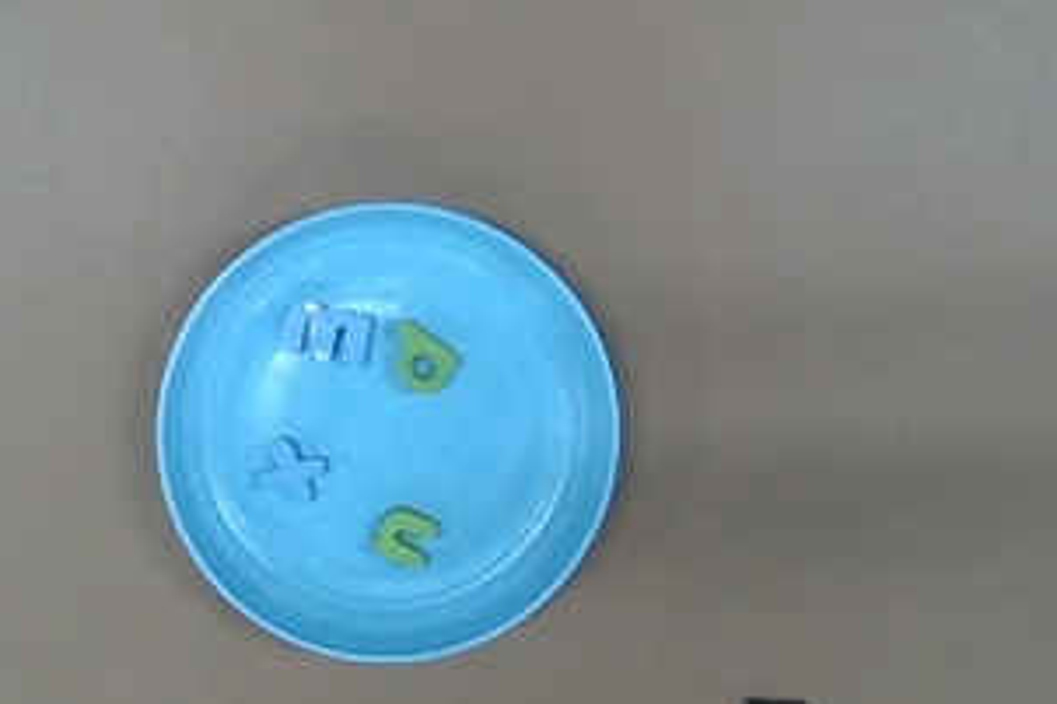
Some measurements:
Does the blue plate measure less than 10 centimeters from side to side?
Nope

So how far away from us is the blue plate in this picture in cm? Leave out the unit.
60.4

